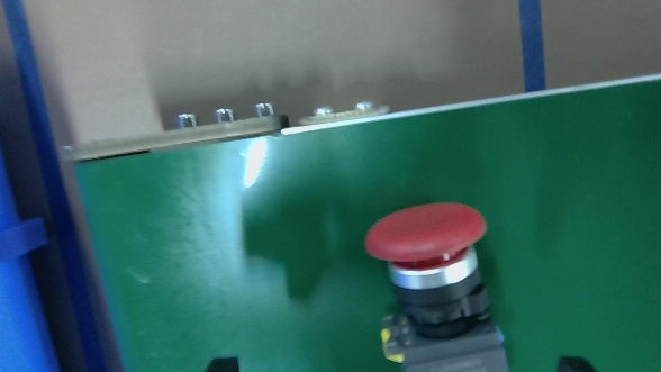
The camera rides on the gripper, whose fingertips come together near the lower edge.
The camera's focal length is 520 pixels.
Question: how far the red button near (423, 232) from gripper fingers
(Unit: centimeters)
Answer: It measures 4.4 cm.

